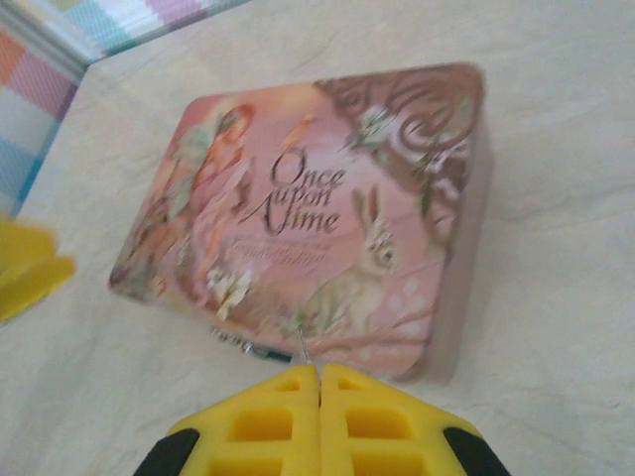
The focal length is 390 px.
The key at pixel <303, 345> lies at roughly 19.9 cm from the camera.
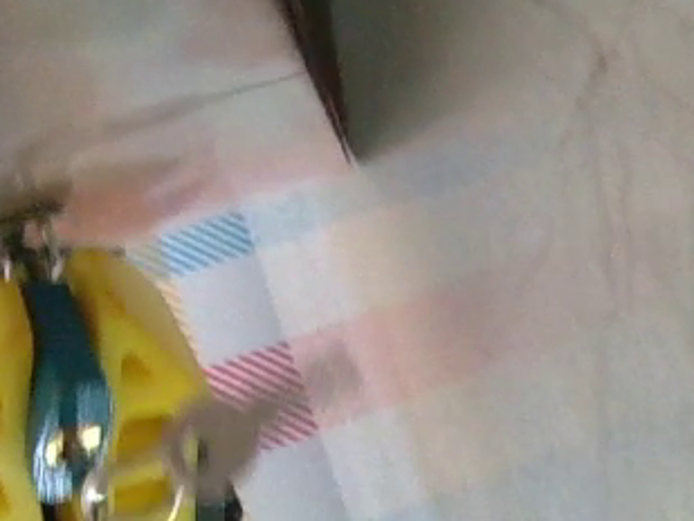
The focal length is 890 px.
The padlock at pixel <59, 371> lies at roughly 12.5 cm from the camera.
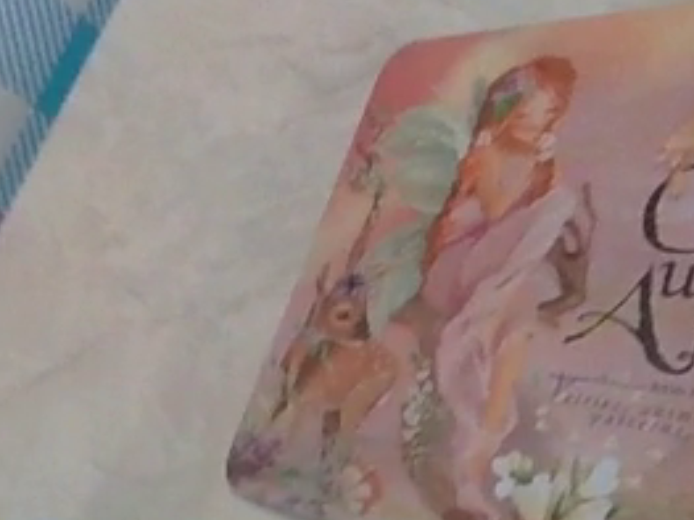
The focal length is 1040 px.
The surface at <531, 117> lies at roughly 33.5 cm from the camera.
